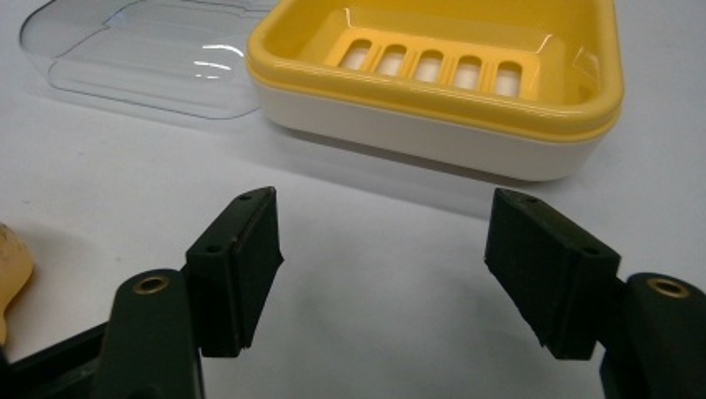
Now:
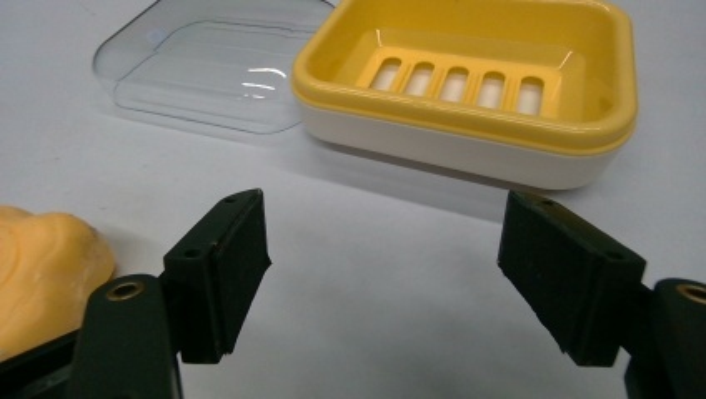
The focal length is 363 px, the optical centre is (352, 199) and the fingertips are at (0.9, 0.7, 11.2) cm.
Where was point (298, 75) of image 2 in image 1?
[256, 51]
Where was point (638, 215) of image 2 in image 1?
[619, 207]
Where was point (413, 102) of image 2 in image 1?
[387, 82]
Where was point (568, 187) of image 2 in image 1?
[549, 178]
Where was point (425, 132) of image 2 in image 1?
[397, 116]
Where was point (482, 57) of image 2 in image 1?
[457, 40]
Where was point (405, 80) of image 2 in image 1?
[375, 63]
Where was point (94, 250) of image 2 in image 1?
[1, 251]
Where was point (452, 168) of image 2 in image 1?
[425, 158]
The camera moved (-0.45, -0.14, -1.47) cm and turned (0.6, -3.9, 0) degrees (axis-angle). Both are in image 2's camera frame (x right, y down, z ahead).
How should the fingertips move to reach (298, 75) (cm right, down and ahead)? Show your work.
In image 1: (256, 51)
Lens distortion: small
Corrected for the turn = (256, 51) rotated by (-0.6, 3.9, 0) degrees = (282, 58)
Disparity in y = 58 − 75 = -17 px
Pixels from centre = 58 − 199 = -141 px
Depth = (focal length × move down − pixels from centre × move ahead) / disparity = (363 × (-0.14) − (-141) × (-1.47)) / (-17) = (-50.82 − 207.27) / (-17) = -258.09 / (-17) = 15.2 cm
Right of the camera = (x − centre x) × depth / focal length = (298 − 352) × 15.2 / 363 = -2.3 cm
Down from the camera = (y − centre y) × depth / focal length = (75 − 199) × 15.2 / 363 = -5.2 cm
From the fingertips = (right, down, depth) − fingertips = (-2.3, -5.2, 15.2) − (0.9, 0.7, 11.2) = (-3.2, -5.9, 4.0) cm
Would the fingertips close on that exact spot? no
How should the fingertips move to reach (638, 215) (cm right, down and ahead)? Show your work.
In image 1: (619, 207)
Lens distortion: small
Corrected for the turn = (619, 207) rotated by (-0.6, 3.9, 0) degrees = (659, 211)
Disparity in x = 659 − 638 = 21 px
Pixels from centre = 659 − 352 = 307 px
Depth = (focal length × move right − pixels from centre × move ahead) / disparity = (363 × (-0.45) − 307 × (-1.47)) / 21 = (-163.35 − (-451.29)) / 21 = 287.94 / 21 = 13.7 cm
Right of the camera = (x − centre x) × depth / focal length = (638 − 352) × 13.7 / 363 = 10.8 cm
Down from the camera = (y − centre y) × depth / focal length = (215 − 199) × 13.7 / 363 = 0.6 cm
From the fingertips = (right, down, depth) − fingertips = (10.8, 0.6, 13.7) − (0.9, 0.7, 11.2) = (9.9, -0.1, 2.5) cm
Would the fingertips close on that exact spot? no
